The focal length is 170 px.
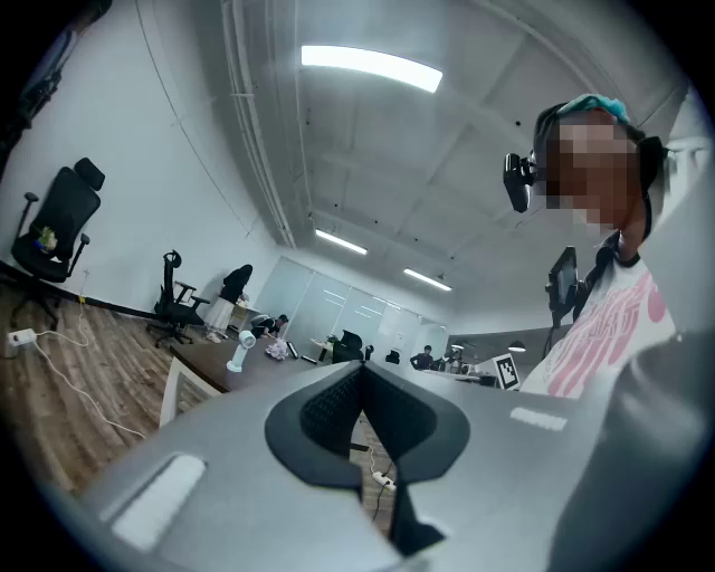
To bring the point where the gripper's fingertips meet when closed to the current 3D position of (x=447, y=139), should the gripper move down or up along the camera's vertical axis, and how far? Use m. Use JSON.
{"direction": "up", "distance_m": 2.156}

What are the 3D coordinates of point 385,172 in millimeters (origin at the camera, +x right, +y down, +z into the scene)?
(478, -2024, 2767)

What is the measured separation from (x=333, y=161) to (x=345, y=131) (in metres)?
0.593

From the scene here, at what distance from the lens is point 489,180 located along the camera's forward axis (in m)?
2.136

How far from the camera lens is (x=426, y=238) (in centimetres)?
401.2

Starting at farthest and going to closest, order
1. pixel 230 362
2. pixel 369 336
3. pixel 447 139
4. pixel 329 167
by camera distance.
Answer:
pixel 369 336, pixel 329 167, pixel 447 139, pixel 230 362

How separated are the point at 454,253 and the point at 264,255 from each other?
501.6cm

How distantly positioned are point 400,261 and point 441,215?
214.0 centimetres

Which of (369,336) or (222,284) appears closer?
(222,284)

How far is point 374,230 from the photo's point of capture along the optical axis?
165.27 inches

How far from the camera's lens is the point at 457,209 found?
2927 mm

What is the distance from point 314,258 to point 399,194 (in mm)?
2945

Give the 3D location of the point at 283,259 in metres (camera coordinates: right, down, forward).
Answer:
(-2.248, -0.674, 4.684)

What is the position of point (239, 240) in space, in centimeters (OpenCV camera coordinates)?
(-253.6, -88.7, 307.8)

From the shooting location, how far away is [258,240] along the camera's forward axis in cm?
376.6

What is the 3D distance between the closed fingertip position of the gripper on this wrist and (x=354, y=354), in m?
1.852

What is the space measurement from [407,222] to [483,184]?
184.6 centimetres

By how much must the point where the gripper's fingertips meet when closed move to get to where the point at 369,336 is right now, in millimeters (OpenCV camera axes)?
(246, 1426, 4368)

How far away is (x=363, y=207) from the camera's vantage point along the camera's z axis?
385.6 cm

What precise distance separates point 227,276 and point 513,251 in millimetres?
6326

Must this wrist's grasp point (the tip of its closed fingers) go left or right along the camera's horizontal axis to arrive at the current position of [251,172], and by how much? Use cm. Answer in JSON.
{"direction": "left", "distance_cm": 207.2}

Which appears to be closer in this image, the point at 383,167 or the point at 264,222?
the point at 383,167

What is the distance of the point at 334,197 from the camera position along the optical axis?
151.72 inches

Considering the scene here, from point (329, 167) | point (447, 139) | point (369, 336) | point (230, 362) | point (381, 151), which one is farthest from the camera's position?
point (369, 336)

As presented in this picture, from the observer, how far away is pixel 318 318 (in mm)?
4382

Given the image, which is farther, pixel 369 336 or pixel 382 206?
pixel 369 336

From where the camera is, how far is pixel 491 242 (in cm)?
320.0
